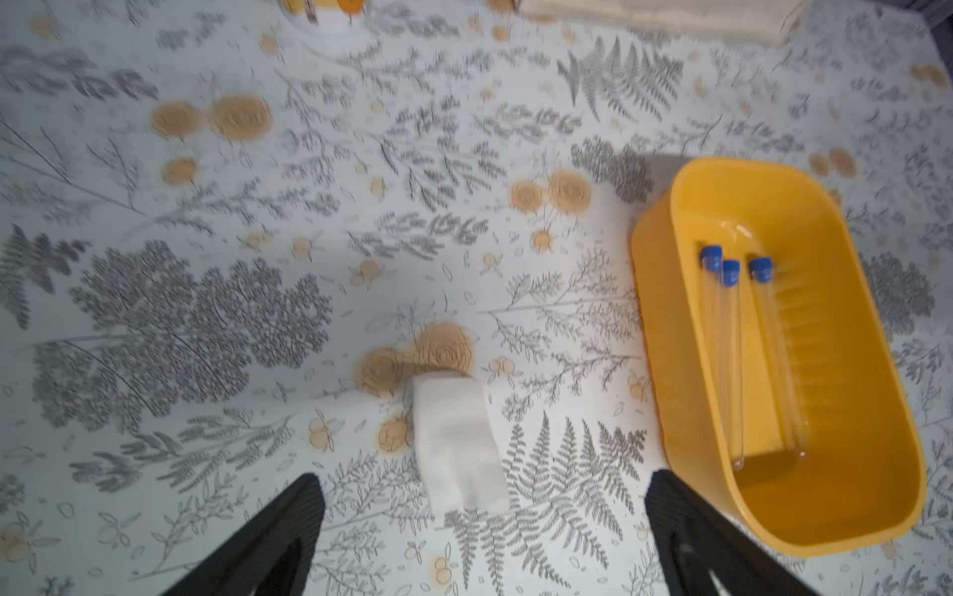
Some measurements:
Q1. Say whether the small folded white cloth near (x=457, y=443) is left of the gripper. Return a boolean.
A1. true

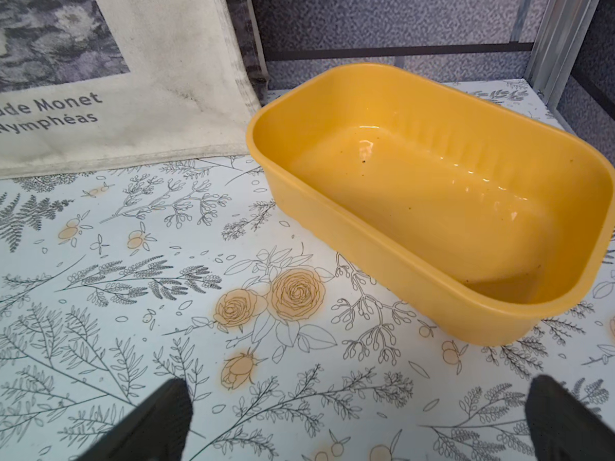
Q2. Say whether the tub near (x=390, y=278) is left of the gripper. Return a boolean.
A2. false

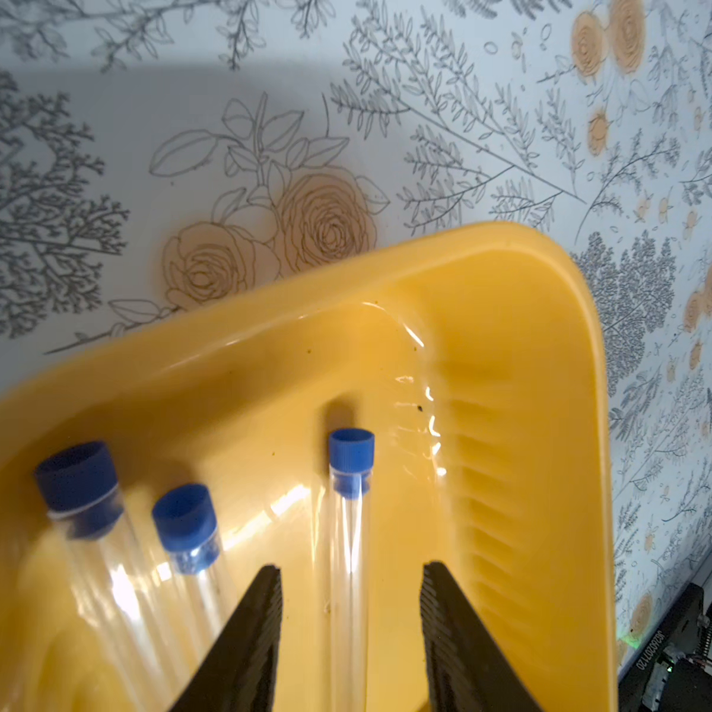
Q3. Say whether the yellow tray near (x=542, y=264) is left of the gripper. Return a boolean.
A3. false

